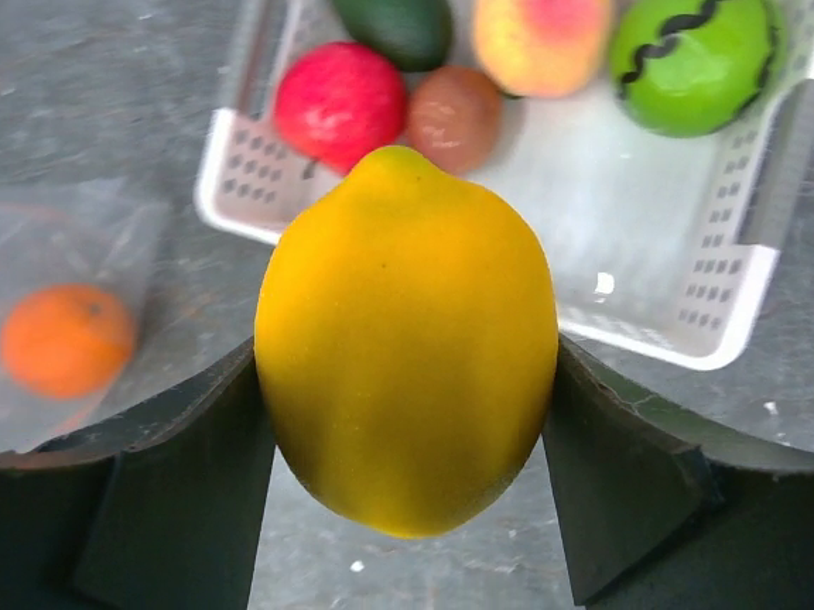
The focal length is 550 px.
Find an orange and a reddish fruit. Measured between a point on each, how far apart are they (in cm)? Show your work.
Orange: pixel (67, 338), depth ≈ 36.0 cm
Reddish fruit: pixel (339, 109), depth ≈ 30.8 cm
Difference across the image ≈ 23.1 cm
Depth difference = 36.0 − 30.8 = 5.2 cm
Total distance = √(difference across the image² + depth difference²) = √(23.1² + 5.2²) = 23.7 cm
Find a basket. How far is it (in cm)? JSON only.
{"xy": [660, 229], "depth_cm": 33.9}
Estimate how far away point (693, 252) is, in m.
0.320
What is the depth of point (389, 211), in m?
0.106
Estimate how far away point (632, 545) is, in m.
0.080
